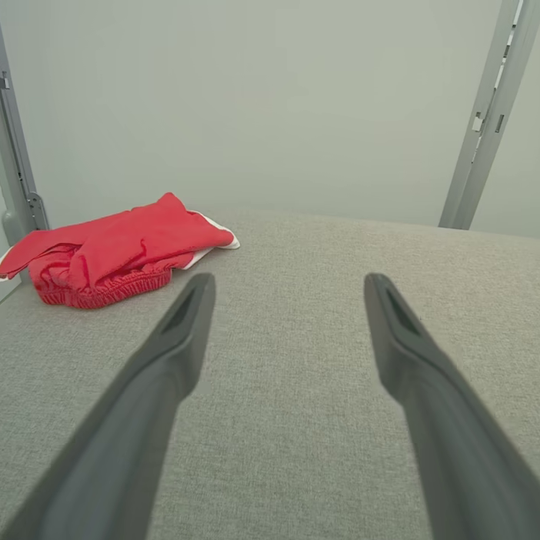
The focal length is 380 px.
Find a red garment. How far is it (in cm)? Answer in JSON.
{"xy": [103, 260], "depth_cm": 34.2}
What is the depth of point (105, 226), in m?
0.430
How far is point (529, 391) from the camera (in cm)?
28.1
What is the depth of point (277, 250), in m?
0.444
